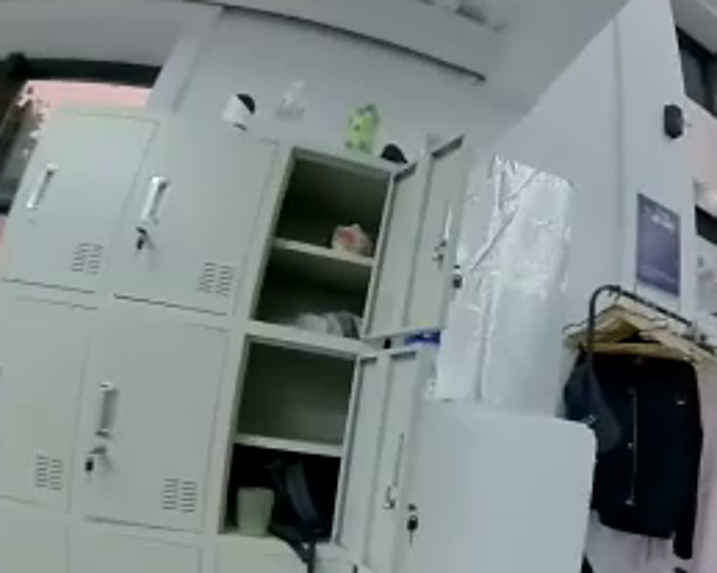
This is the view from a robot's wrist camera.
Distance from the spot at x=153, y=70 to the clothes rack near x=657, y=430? about 257 cm
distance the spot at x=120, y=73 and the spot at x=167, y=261 about 152 cm
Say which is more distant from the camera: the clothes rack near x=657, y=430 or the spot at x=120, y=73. the spot at x=120, y=73
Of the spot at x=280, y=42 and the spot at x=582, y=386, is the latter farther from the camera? no
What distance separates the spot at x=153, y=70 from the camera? about 188 cm
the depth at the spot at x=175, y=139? about 98 cm
